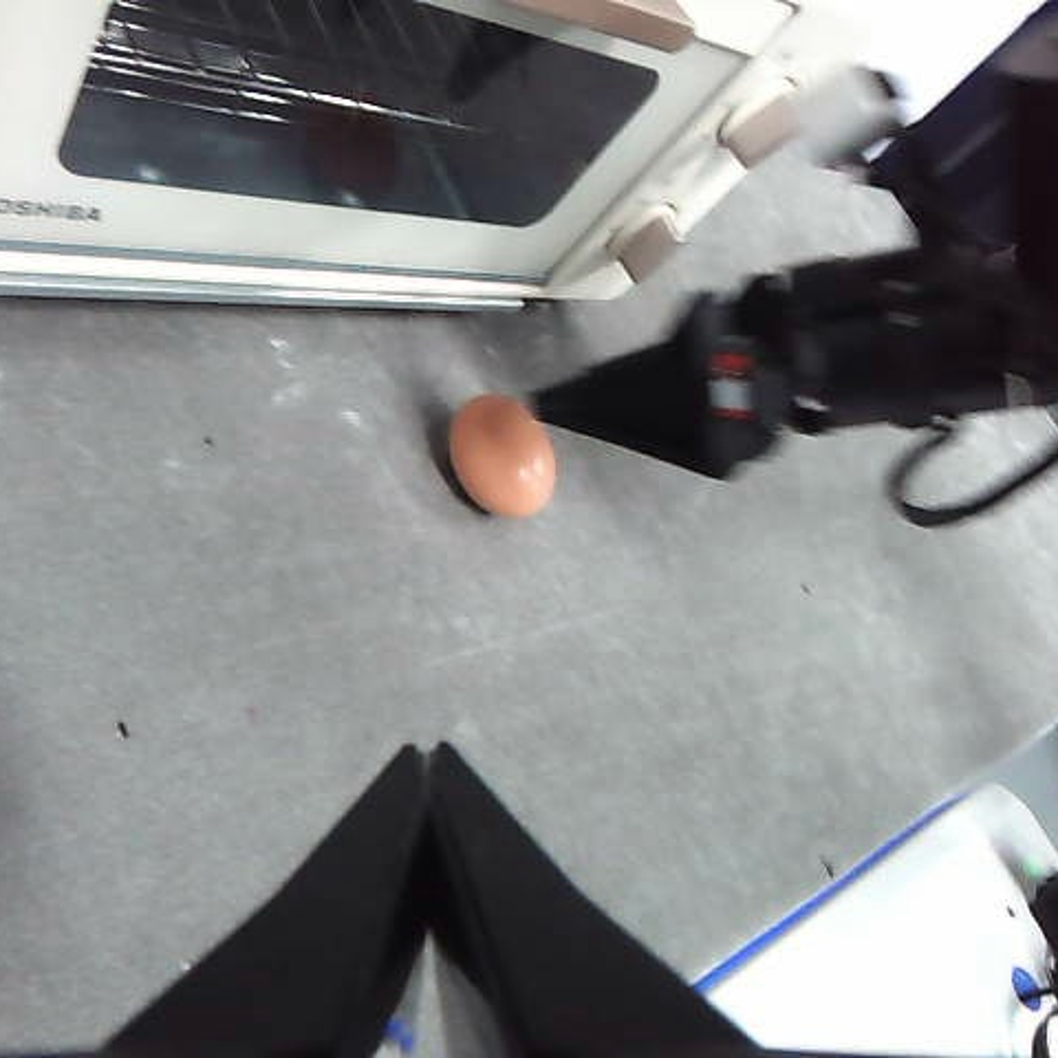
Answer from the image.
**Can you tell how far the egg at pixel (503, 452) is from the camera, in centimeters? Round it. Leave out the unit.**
43

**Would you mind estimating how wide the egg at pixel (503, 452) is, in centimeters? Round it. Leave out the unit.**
5

